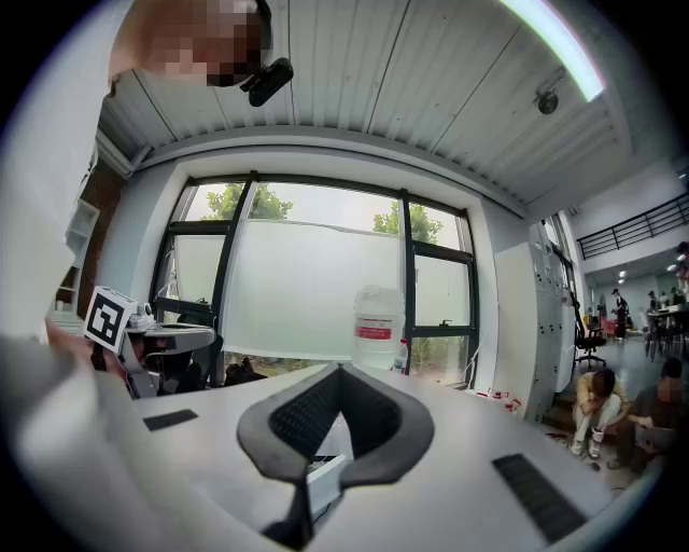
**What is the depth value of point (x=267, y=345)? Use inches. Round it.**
Roughly 51 in from the viewpoint.

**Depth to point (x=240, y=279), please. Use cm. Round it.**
Somewhere near 137 cm.

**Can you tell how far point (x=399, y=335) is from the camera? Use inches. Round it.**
Its depth is about 31 in.

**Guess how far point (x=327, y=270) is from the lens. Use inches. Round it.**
Roughly 58 in from the viewpoint.

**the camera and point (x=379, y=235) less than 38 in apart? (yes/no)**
no

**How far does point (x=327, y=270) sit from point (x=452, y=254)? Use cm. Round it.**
roughly 135 cm

